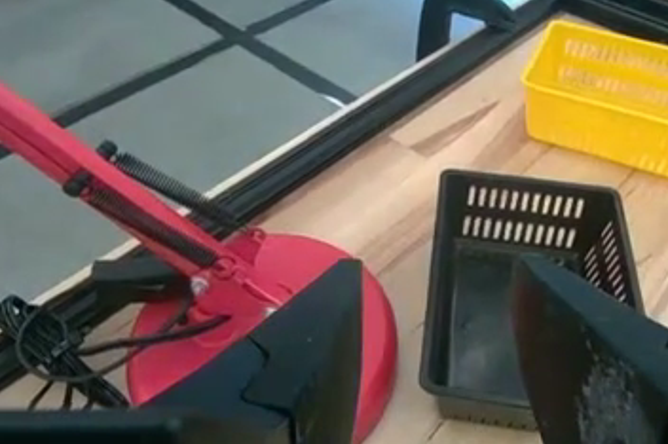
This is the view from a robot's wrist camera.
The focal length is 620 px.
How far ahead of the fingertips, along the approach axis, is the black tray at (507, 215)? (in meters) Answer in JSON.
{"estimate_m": 0.273}

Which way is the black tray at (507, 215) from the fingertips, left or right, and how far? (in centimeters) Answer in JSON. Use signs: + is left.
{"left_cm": -6.7}

